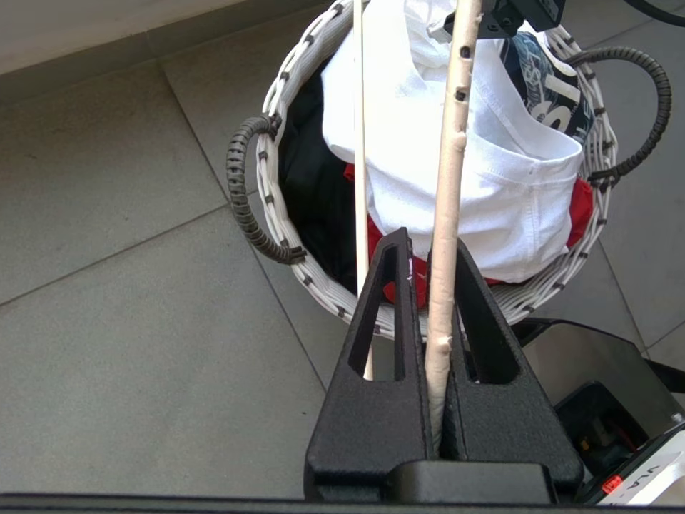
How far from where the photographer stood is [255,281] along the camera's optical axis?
0.724 m

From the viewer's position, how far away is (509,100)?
34.3 cm

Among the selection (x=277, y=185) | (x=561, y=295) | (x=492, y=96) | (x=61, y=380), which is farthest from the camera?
(x=561, y=295)

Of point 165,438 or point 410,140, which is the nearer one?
point 410,140

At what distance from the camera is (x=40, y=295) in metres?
0.659

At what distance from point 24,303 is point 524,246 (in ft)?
2.103

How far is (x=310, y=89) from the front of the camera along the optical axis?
460 mm

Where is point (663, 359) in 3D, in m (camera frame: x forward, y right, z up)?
(0.906, 0.659, -0.210)

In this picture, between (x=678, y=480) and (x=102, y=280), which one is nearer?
(x=678, y=480)

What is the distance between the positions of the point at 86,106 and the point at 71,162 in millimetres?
81

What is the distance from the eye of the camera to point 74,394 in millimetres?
666

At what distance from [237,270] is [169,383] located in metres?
0.188

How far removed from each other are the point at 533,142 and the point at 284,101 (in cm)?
22.1

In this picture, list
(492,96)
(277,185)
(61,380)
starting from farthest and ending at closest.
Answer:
(61,380) > (277,185) > (492,96)

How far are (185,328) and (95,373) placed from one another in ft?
0.429

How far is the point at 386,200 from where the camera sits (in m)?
0.380

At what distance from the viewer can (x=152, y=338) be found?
27.15 inches

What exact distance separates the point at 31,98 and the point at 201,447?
1.760 ft

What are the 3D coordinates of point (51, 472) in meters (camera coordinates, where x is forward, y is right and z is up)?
(0.659, -0.393, -0.292)

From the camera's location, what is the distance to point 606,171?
0.475m

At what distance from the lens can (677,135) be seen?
0.925m

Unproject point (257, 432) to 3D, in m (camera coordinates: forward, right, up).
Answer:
(0.719, -0.129, -0.266)

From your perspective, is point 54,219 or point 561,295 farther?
point 561,295
